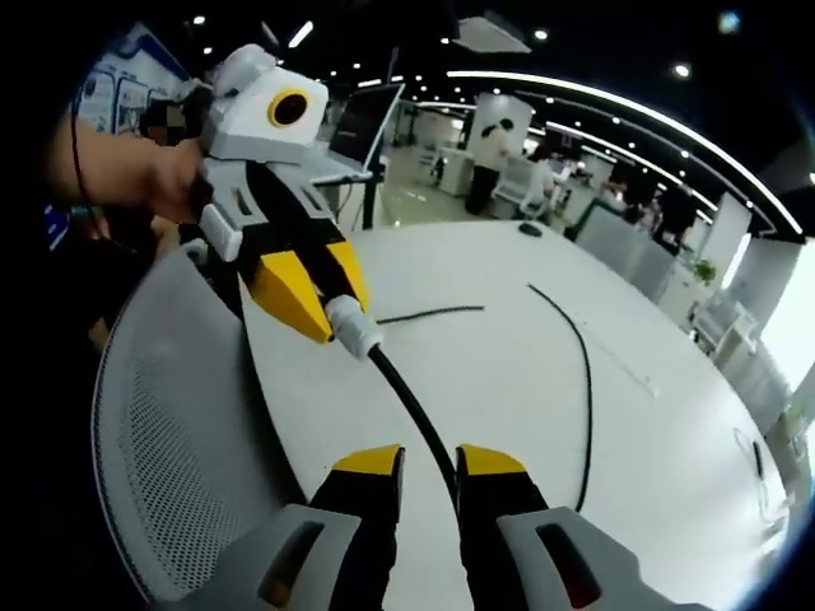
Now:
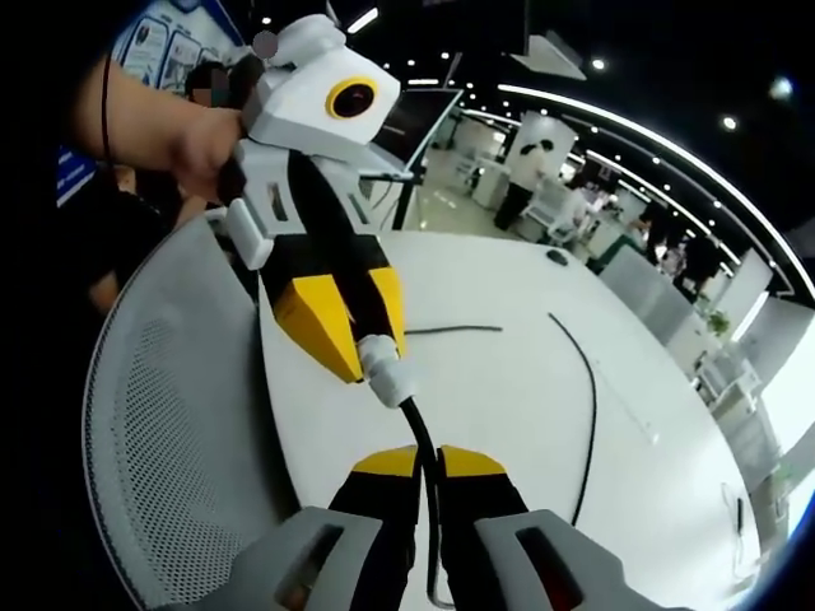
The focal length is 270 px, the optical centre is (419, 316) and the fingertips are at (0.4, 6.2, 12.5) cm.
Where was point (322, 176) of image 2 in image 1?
[276, 176]
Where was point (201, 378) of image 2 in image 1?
[199, 394]
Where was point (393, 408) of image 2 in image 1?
[364, 360]
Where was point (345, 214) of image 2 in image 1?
[299, 203]
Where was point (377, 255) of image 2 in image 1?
[333, 232]
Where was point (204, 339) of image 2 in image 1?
[197, 358]
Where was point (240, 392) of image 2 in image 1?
[237, 404]
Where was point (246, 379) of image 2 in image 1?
[240, 391]
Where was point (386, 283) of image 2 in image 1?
[343, 254]
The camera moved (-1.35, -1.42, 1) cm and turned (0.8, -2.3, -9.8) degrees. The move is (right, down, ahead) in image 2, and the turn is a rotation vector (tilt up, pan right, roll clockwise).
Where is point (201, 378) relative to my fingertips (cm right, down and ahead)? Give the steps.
In image 1: (199, 394)
Lens distortion: too large to triangulate
Estimated depth: about 19.2 cm
Right of the camera: about -21.1 cm
Down from the camera: about 6.0 cm
From the fingertips = (right, down, depth) - fingertips = (-21.1, 6.0, 19.2) - (0.4, 6.2, 12.5) = (-21.5, -0.2, 6.7) cm
Between the fingers? no
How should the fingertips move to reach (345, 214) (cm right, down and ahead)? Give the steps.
In image 1: (299, 203)
Lens distortion: too large to triangulate
Estimated depth: about 13.3 cm
Right of the camera: about -4.0 cm
Down from the camera: about -5.5 cm
From the fingertips = (right, down, depth) - fingertips = (-4.0, -5.5, 13.3) - (0.4, 6.2, 12.5) = (-4.4, -11.7, 0.8) cm
Between the fingers? no
